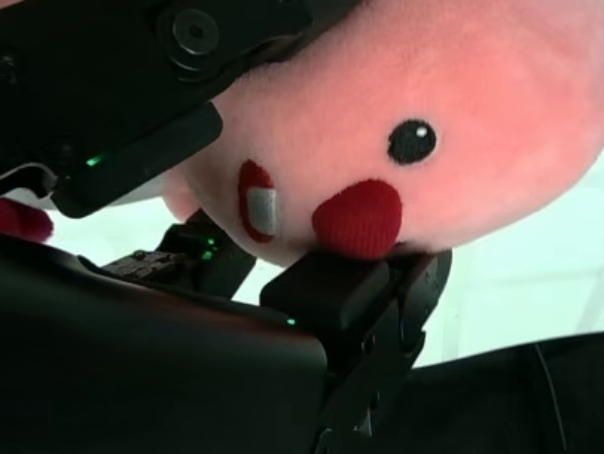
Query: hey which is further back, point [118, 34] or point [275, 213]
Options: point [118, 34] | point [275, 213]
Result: point [275, 213]
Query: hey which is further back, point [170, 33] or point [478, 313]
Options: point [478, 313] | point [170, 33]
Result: point [478, 313]
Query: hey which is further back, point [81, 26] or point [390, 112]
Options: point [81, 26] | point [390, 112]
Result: point [390, 112]
